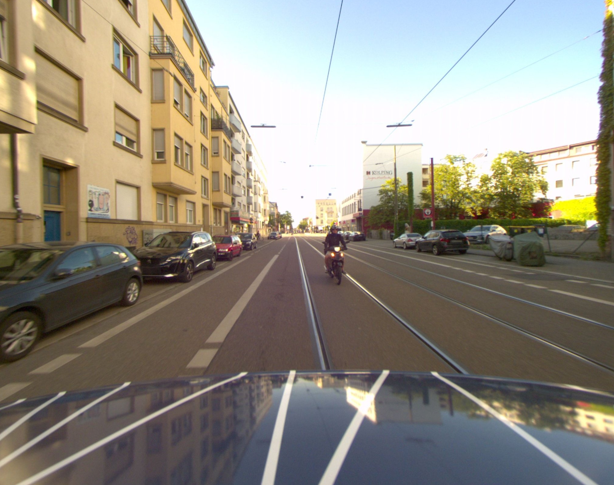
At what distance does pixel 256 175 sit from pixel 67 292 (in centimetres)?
5148

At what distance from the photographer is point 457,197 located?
4628 cm

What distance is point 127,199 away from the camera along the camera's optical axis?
1209cm

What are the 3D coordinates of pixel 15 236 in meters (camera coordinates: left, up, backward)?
(7.58, 0.15, -6.76)

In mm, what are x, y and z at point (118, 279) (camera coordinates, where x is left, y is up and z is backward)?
(3873, -745, -5463)

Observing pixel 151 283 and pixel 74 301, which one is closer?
pixel 74 301

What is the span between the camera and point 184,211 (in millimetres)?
18099

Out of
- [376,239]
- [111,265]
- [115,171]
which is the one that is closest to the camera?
[111,265]

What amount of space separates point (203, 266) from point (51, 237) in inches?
192

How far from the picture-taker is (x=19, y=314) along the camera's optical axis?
336 cm

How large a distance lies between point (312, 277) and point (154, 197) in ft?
32.8

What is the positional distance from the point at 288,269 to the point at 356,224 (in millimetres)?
47039

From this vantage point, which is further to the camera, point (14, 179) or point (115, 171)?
point (115, 171)

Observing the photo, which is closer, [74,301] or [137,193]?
[74,301]

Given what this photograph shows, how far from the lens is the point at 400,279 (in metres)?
9.39

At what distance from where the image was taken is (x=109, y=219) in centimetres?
1061

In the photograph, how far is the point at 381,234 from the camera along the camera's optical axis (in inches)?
1628

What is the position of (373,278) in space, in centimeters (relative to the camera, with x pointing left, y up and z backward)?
(-221, -121, -948)

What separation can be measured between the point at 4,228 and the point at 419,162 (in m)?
54.7

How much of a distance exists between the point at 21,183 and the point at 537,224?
42.4 meters

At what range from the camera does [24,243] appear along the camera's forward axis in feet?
23.4

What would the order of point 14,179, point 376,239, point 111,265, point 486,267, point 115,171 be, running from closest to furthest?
point 111,265, point 14,179, point 115,171, point 486,267, point 376,239

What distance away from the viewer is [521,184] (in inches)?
1673
